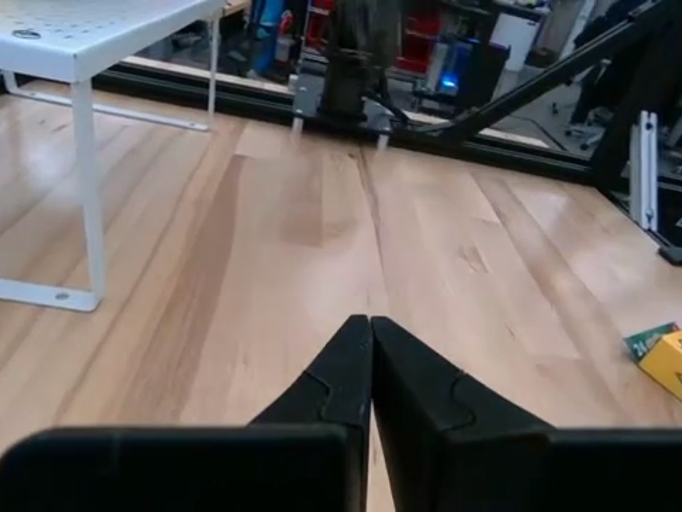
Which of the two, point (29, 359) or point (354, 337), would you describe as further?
point (29, 359)

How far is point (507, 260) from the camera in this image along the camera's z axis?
0.404 m

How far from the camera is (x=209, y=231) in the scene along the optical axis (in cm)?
34.2

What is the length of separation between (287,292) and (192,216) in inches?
4.33

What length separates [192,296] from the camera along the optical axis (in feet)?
0.913

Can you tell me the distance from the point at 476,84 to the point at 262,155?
3.341m

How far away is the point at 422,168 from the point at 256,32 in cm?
247.7

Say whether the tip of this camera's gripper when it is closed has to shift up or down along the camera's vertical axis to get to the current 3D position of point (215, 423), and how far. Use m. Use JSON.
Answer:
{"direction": "down", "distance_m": 0.058}

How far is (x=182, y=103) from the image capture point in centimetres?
55.0

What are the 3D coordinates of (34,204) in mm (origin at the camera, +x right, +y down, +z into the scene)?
(-221, -37, 323)

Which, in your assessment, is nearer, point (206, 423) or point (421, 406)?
point (421, 406)

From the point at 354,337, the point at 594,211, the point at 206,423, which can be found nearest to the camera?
the point at 354,337

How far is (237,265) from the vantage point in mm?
314

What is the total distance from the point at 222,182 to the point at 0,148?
0.185 metres

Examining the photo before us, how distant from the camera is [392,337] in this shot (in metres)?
0.092

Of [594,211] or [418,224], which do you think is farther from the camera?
[594,211]

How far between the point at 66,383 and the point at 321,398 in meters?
0.195

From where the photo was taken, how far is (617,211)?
0.572 m

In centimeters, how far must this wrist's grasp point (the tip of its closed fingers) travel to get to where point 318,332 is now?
17.1

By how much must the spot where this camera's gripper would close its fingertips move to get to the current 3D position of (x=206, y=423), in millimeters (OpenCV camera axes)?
(-69, 57, 100)

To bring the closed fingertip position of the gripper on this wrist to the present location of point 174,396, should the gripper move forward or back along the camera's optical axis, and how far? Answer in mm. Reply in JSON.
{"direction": "forward", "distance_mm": 108}

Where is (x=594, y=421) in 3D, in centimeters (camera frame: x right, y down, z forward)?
(14.5, 9.5, 26.5)

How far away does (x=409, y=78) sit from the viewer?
3615mm

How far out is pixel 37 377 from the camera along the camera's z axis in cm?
20.9

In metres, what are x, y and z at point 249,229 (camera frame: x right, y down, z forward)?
(-0.071, -0.020, 0.356)

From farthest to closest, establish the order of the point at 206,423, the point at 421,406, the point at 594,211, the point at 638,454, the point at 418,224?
the point at 594,211 > the point at 418,224 > the point at 206,423 > the point at 421,406 > the point at 638,454

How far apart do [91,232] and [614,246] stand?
48.2 cm
